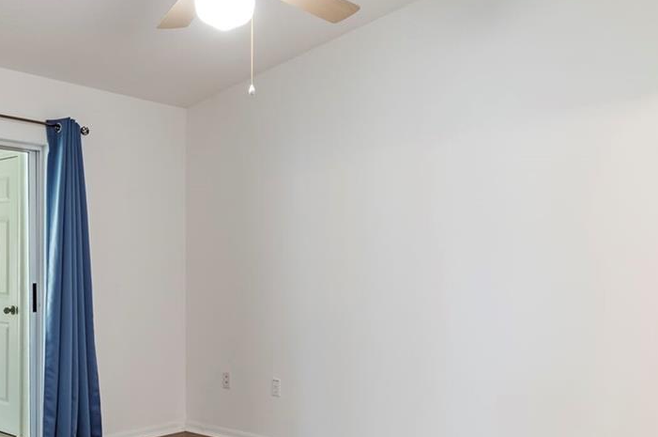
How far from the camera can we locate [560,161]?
384cm

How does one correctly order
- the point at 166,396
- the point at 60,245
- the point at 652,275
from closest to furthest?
the point at 652,275 → the point at 60,245 → the point at 166,396

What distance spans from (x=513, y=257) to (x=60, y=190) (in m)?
2.88

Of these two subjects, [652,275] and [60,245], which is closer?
[652,275]

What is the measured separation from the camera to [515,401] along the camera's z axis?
386 centimetres

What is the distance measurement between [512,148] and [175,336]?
2.95m

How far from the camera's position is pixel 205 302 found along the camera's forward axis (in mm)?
5342

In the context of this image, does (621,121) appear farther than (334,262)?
No

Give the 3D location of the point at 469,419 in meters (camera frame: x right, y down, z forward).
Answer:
(0.80, 1.17, 3.99)

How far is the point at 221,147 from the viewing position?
5.33 meters

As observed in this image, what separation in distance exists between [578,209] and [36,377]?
141 inches

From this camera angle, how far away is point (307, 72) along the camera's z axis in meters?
4.87

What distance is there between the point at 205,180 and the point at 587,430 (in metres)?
3.23

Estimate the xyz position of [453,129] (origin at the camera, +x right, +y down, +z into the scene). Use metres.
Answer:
(0.71, -0.51, 4.20)

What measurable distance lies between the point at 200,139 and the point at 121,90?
0.75m

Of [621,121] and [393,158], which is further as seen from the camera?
[393,158]

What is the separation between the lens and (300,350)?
15.6ft

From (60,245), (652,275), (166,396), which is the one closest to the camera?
(652,275)

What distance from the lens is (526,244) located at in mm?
3896

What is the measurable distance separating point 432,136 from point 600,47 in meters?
0.99

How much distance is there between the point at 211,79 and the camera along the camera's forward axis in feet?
16.5

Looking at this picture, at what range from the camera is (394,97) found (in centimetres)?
445

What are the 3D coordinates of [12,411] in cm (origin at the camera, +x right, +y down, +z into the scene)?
(-233, 142, 471)
